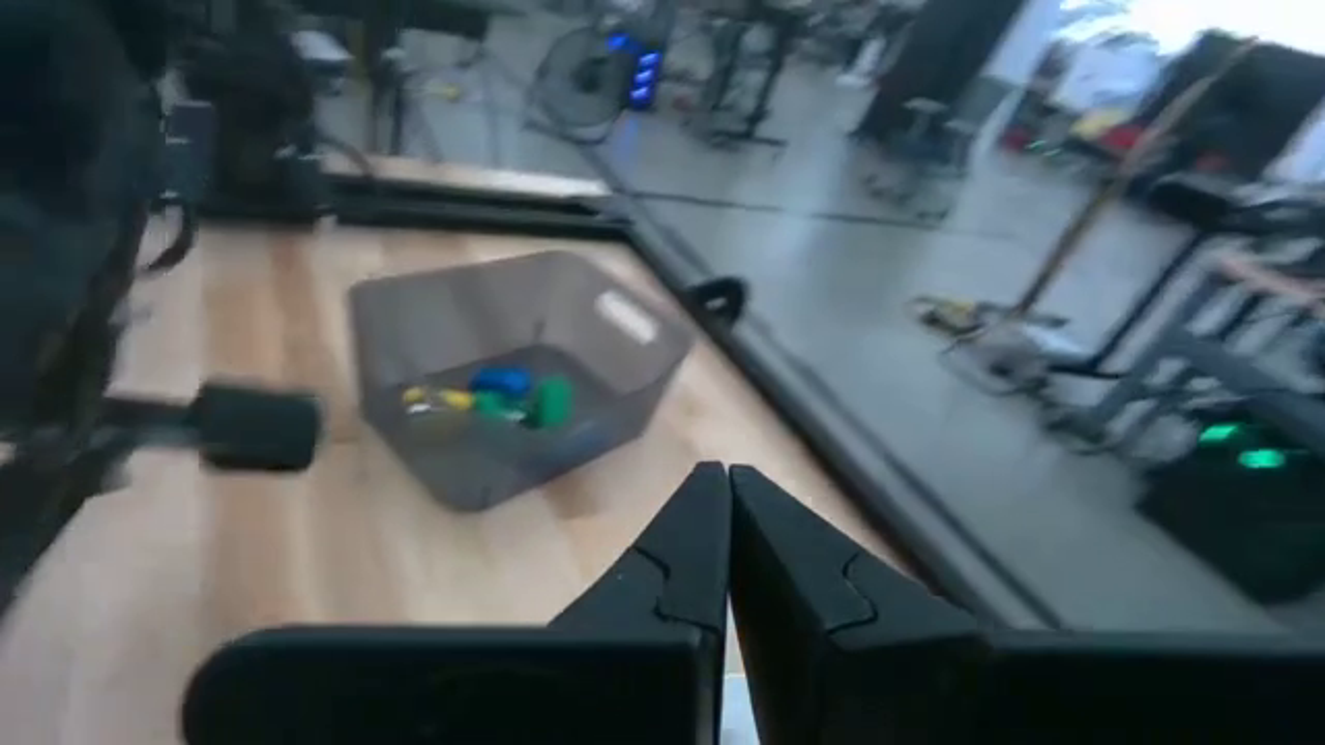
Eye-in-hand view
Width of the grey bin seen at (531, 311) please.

21.2 cm

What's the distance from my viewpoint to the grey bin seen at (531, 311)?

52.7 cm

